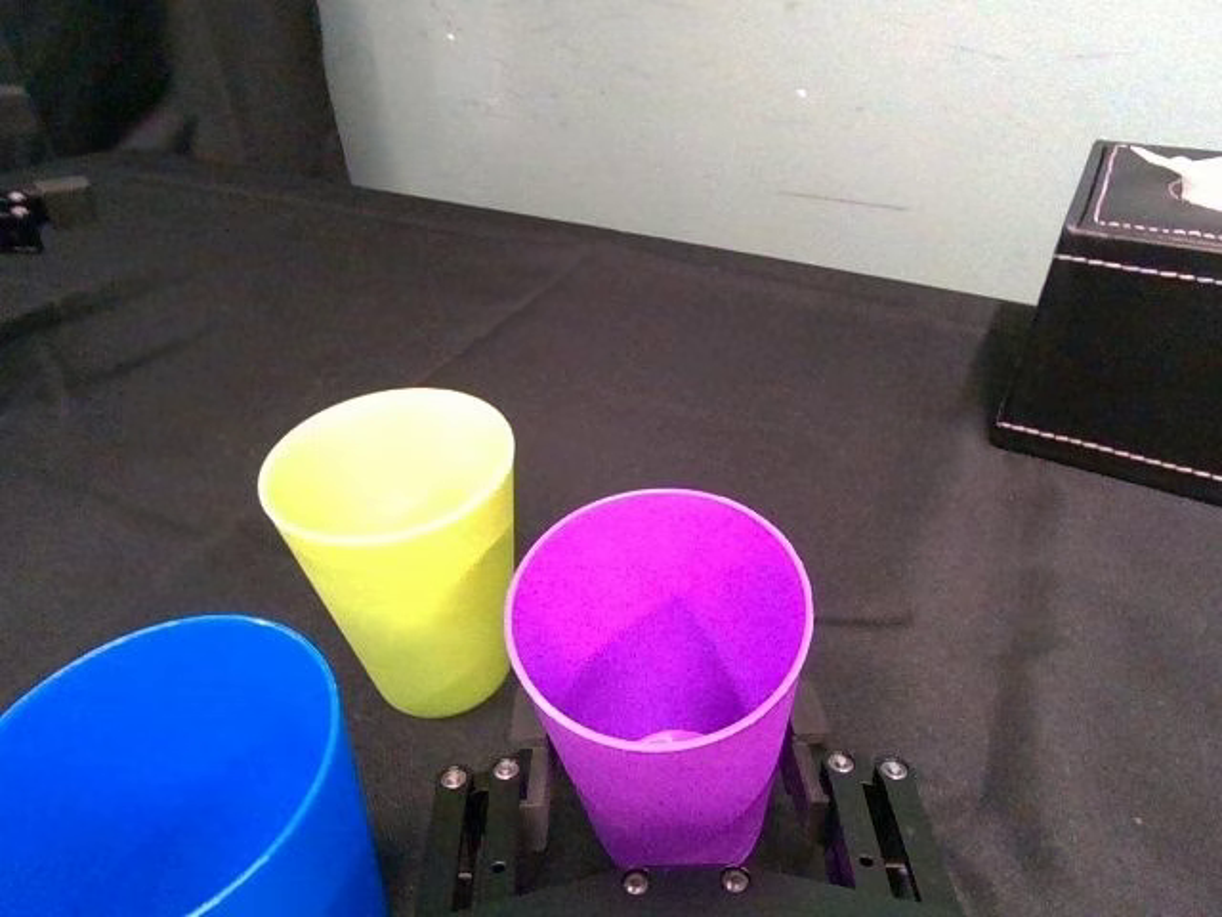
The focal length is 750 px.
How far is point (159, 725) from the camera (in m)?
0.159
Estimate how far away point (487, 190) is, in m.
0.909
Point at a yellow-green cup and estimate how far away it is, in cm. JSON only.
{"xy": [394, 543], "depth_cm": 16.8}
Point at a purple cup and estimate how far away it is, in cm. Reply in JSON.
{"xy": [659, 658], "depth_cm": 18.4}
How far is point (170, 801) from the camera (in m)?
0.168
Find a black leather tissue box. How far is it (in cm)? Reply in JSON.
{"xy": [1127, 314], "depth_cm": 26.7}
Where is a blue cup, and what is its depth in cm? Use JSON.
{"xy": [182, 774], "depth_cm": 16.8}
